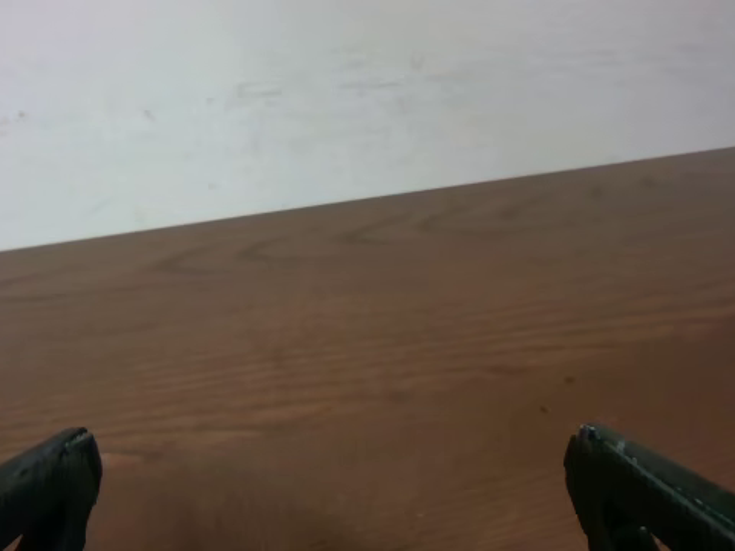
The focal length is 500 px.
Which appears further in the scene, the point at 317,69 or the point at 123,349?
the point at 317,69

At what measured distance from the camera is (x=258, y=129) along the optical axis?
0.542m

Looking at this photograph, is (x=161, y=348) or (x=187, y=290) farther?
(x=187, y=290)

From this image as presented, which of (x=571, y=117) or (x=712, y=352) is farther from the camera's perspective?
(x=571, y=117)

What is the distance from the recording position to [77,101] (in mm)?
470

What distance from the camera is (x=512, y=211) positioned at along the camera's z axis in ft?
2.001

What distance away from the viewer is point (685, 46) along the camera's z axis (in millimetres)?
677

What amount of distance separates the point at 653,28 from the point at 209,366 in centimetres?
67.5

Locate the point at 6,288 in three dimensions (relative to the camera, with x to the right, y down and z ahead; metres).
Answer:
(-0.350, 0.013, 0.456)

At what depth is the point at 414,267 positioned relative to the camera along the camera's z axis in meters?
0.496

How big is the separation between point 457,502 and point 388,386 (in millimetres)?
97

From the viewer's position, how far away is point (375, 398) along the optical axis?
0.342m

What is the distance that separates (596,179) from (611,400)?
439mm

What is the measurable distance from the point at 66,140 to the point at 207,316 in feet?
0.815

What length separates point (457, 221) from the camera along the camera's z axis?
58.8 centimetres

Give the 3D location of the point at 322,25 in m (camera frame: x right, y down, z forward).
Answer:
(-0.048, -0.260, 0.513)

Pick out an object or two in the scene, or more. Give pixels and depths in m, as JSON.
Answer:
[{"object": "white wall", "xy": [299, 92], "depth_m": 0.538}]

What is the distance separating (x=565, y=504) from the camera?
0.276 meters
